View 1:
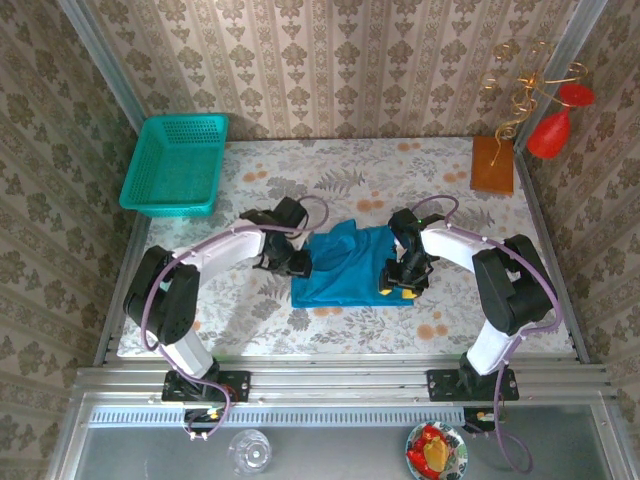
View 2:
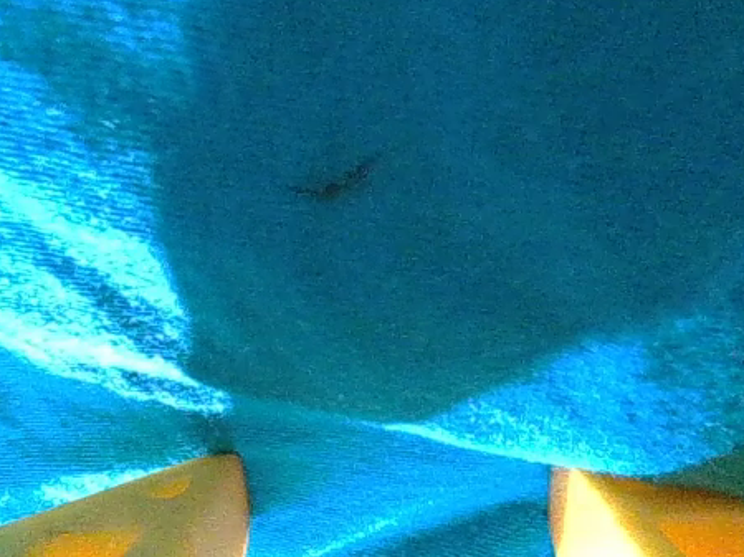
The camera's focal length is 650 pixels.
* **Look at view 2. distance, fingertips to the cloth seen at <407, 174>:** 5.0 centimeters.
